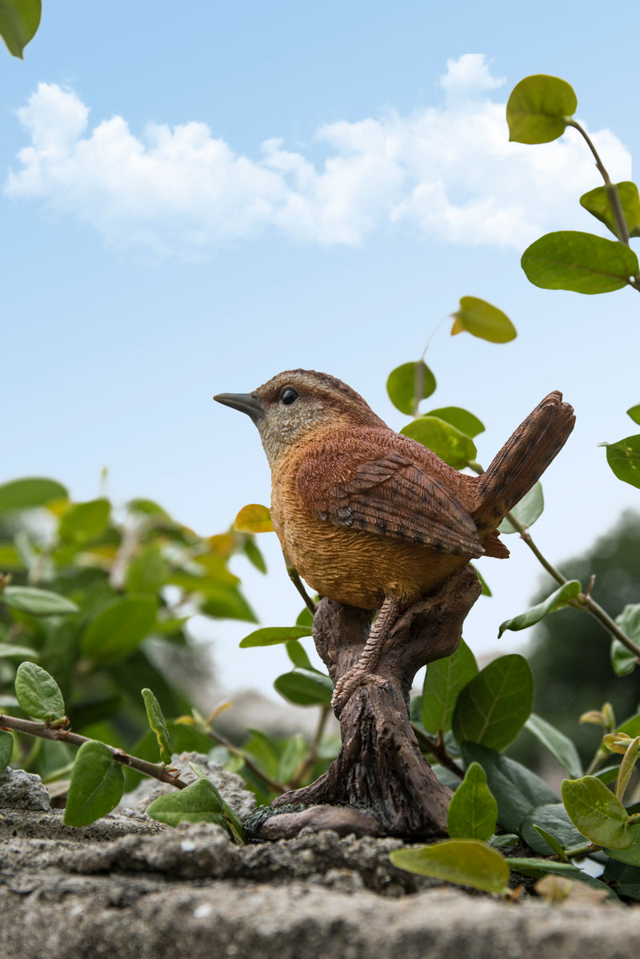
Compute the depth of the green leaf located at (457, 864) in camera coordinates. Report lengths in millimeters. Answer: 277
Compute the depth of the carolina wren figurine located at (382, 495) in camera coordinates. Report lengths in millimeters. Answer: 359
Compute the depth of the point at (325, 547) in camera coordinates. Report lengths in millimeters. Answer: 370
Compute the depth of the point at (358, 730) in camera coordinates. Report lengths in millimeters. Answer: 346
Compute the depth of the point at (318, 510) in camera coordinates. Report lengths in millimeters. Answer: 370
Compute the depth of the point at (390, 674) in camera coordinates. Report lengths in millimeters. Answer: 362
